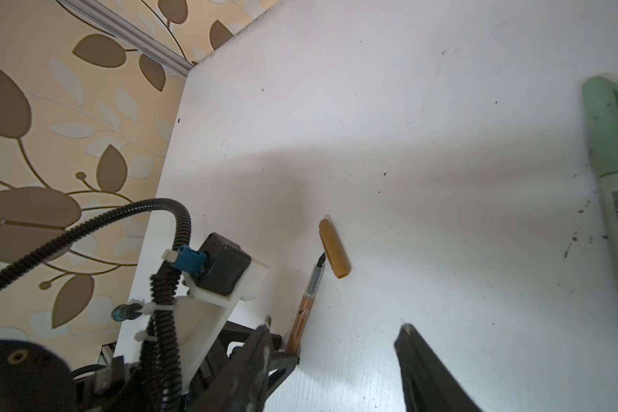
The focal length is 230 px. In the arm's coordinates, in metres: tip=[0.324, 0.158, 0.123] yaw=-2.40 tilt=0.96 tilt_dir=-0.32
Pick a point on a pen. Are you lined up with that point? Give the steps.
Pen: at (609, 121)
Where the gripper would land if lowered straight down: (415, 314)
Offset right in the image ≈ 0.128 m
Offset up in the image ≈ 0.104 m
Image right, in the arm's axes = (cos(yaw), sin(yaw)) = (cos(-2.40), sin(-2.40)) = (-0.737, -0.675)
Image up, in the arm's axes = (-sin(yaw), cos(yaw)) = (0.675, -0.737)
Move = offset right × image right + offset up × image up = 0.128 × (-0.737, -0.675) + 0.104 × (0.675, -0.737) = (-0.024, -0.163) m
Goal = tip + move = (0.324, 0.158) + (-0.024, -0.163) = (0.300, -0.005) m
Length of the move = √((-0.024)² + (-0.163)²) = 0.165 m
Lined up (within 0.02 m)? 0.165 ≥ 0.02, so no
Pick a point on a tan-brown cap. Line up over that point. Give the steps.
Tan-brown cap: at (334, 250)
Where the gripper would land if lowered straight down: (415, 314)
Offset right in the image ≈ -0.069 m
Offset up in the image ≈ 0.051 m
Image right, in the arm's axes = (cos(yaw), sin(yaw)) = (cos(-2.40), sin(-2.40)) = (-0.737, -0.675)
Image up, in the arm's axes = (-sin(yaw), cos(yaw)) = (0.675, -0.737)
Move = offset right × image right + offset up × image up = -0.069 × (-0.737, -0.675) + 0.051 × (0.675, -0.737) = (0.085, 0.009) m
Goal = tip + move = (0.324, 0.158) + (0.085, 0.009) = (0.409, 0.167) m
Length of the move = √(0.085² + 0.009²) = 0.085 m
Already lined up (within 0.02 m)? 0.085 ≥ 0.02, so no
